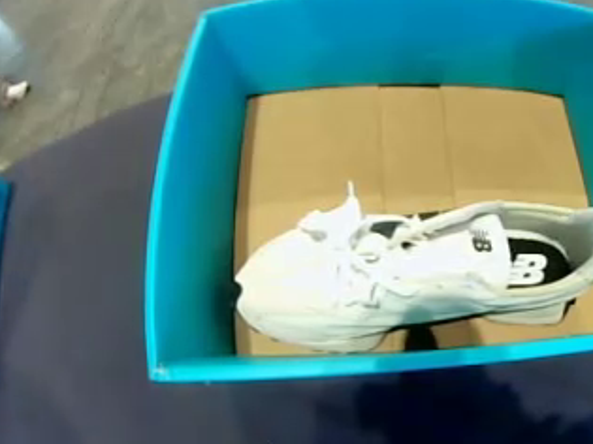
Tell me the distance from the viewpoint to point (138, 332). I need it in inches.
~15.0 inches
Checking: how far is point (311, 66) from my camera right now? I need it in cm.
~39.1 centimetres
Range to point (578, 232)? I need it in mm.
~234 millimetres
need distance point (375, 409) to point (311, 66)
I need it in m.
~0.335 metres
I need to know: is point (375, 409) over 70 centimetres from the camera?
no
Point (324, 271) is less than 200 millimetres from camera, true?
no
